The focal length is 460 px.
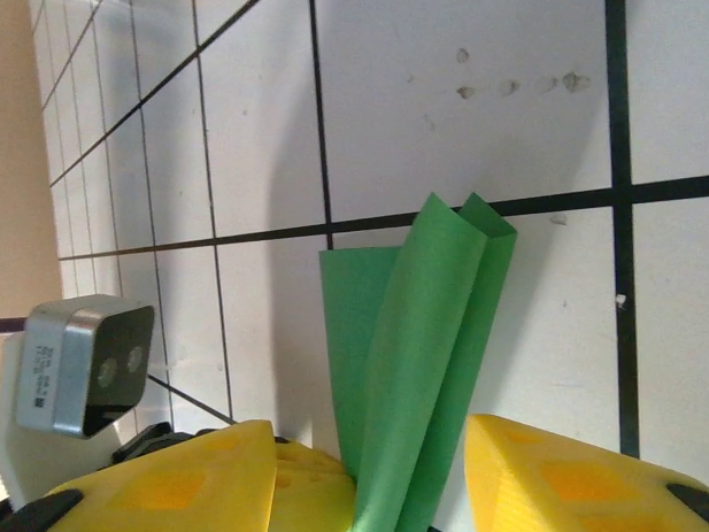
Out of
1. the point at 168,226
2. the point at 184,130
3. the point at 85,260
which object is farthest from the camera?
the point at 85,260

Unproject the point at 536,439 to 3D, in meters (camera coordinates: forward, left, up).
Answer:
(0.076, -0.031, -0.029)

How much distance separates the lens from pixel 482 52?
0.12 meters

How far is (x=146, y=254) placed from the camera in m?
0.34

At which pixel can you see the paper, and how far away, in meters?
(415, 339), 0.122 meters

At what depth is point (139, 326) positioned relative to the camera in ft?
0.58

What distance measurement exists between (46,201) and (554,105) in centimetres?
75.0

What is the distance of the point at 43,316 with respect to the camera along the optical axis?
0.15 meters

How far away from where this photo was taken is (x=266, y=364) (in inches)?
8.46

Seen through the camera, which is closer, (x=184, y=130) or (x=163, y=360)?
(x=184, y=130)

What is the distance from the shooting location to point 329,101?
0.534 ft

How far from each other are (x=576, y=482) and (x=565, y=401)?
41 millimetres

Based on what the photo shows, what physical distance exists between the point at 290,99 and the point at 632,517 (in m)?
0.17

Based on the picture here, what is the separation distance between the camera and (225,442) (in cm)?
7.8

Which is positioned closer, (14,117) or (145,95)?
(145,95)

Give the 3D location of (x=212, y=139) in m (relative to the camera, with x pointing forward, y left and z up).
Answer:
(0.236, 0.074, 0.065)

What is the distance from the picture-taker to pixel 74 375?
5.85 inches

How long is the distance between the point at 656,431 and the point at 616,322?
2.4 cm
